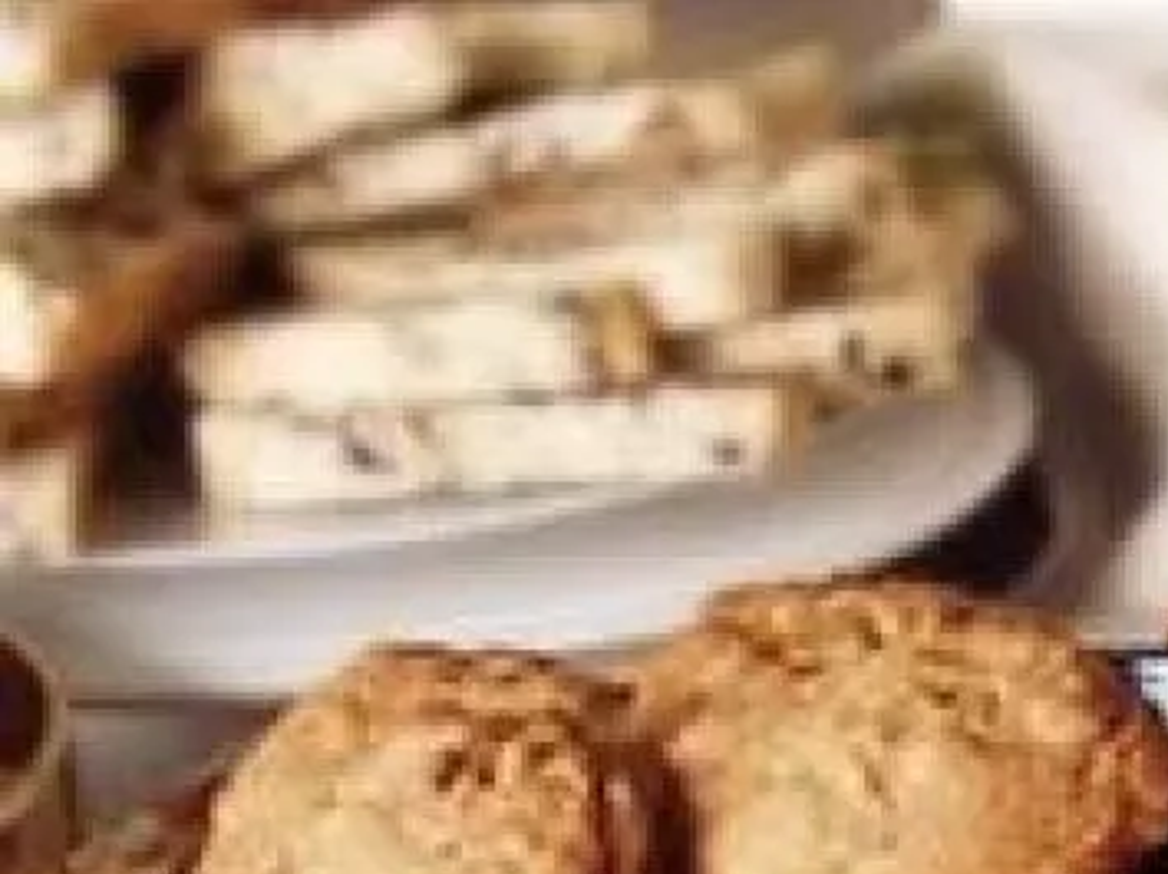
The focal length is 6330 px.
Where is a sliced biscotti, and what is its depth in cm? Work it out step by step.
Position in the image: (489, 443)
Edges: (199, 463), (806, 417)
Apparent size = sqrt((806 - 199)**2 + (463 - 417)**2) = 609 px
True size ~ 11.6 cm
Depth = focal length * true size / apparent size = 6330 * 11.6 / 609 = 120.6 cm
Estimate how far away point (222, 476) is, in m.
1.208
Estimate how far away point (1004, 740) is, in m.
0.827
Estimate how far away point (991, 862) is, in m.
0.815
